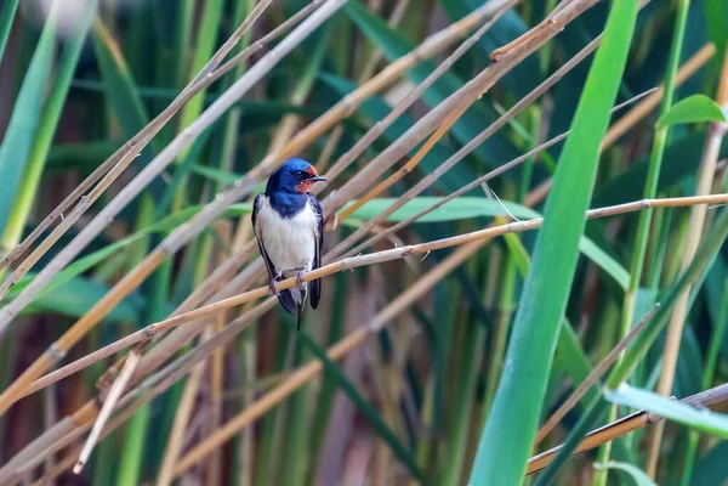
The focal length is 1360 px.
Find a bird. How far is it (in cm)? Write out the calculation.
Pixel: (290, 232)
Edge pixels: (288, 159), (299, 329)
Apparent size = sqrt((299 - 288)^2 + (329 - 159)^2) = 170 px
True size: about 15.0 cm
Distance = focal length * true size / apparent size = 1360 * 15.0 / 170 = 120.0 cm
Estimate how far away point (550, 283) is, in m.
0.718
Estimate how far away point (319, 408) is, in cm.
124.0
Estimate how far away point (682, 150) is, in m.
1.043
